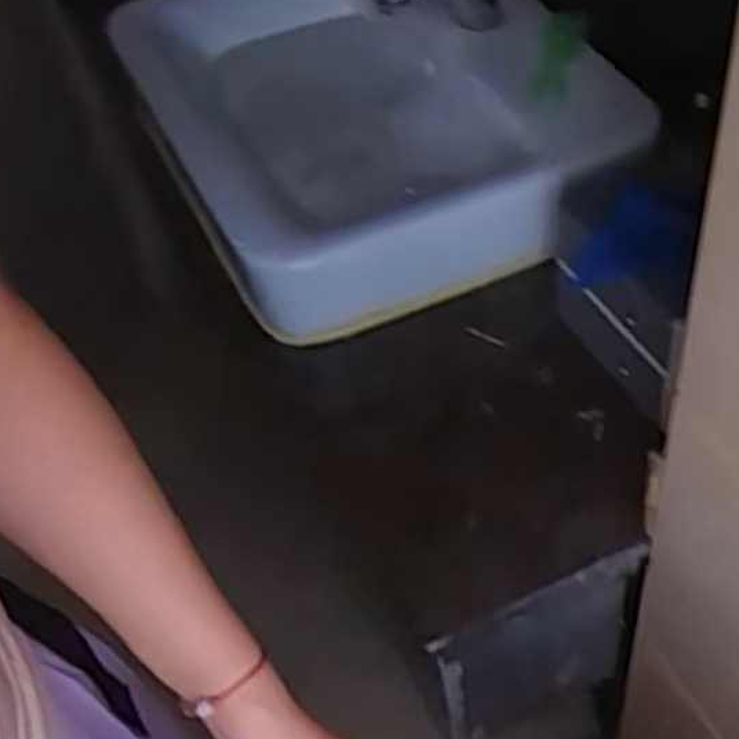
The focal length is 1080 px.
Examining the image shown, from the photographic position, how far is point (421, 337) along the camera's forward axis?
3.336 ft

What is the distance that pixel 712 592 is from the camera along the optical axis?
0.76m

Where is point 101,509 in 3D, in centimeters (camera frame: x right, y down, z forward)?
(-11.7, 6.1, 48.3)

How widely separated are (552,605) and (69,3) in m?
1.22

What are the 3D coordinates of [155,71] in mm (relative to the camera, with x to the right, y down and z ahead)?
(-226, -317, 1180)

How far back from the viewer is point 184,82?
1199 millimetres

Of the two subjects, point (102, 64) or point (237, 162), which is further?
point (102, 64)

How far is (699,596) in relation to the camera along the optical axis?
78.3 centimetres

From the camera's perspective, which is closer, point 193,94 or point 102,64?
point 193,94

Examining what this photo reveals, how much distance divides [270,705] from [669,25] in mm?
1170

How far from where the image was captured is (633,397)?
92.2 cm

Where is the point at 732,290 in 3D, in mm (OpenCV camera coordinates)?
(205, -45, 599)

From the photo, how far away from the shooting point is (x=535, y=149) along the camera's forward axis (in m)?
1.02

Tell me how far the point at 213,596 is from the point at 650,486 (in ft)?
1.29

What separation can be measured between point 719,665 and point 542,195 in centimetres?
41.8

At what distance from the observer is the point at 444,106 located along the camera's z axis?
3.722ft

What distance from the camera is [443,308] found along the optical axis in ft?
3.35

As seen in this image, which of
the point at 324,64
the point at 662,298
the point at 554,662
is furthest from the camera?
the point at 324,64

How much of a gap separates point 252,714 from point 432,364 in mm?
528

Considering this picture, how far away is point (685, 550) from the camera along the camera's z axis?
30.46 inches

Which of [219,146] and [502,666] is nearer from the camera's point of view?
[502,666]

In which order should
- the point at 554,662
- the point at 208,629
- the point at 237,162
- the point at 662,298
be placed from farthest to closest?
the point at 237,162, the point at 554,662, the point at 662,298, the point at 208,629

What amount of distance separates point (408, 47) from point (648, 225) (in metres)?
0.48
